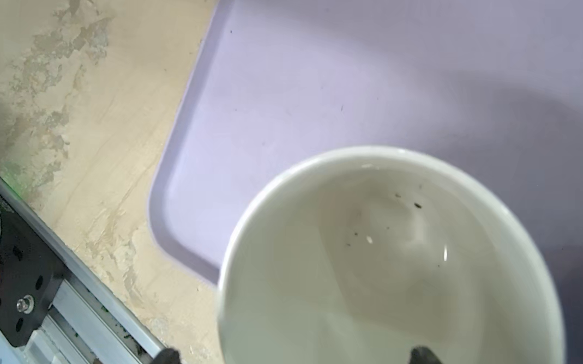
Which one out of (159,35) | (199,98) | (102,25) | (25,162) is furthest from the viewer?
(25,162)

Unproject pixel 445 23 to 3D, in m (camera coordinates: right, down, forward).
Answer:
(0.082, -0.079, 0.191)

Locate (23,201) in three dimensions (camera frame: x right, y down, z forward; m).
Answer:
(-0.226, 0.015, 0.315)

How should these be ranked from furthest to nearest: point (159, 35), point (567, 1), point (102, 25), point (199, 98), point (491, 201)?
point (102, 25) > point (159, 35) > point (199, 98) > point (567, 1) > point (491, 201)

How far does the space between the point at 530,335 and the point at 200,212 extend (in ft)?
0.621

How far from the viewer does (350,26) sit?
21.1 centimetres

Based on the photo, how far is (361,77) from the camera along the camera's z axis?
20.6cm

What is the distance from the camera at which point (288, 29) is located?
22.7cm

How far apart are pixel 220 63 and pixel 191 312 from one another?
15.3 cm

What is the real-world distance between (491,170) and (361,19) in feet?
0.343

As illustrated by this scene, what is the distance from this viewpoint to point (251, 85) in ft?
0.767

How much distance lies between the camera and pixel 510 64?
177 millimetres

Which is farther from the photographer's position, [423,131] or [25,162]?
[25,162]

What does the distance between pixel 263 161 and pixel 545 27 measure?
0.160 metres

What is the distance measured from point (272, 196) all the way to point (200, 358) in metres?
0.173

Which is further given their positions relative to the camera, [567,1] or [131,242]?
[131,242]

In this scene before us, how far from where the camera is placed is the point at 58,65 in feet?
1.031

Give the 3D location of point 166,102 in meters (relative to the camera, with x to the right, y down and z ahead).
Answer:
(-0.090, -0.054, 0.264)

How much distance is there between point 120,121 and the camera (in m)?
0.279

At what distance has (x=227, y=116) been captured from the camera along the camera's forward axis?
0.238m

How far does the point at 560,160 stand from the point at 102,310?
0.298 metres

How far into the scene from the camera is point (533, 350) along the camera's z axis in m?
0.091

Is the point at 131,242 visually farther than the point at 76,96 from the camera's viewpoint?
No
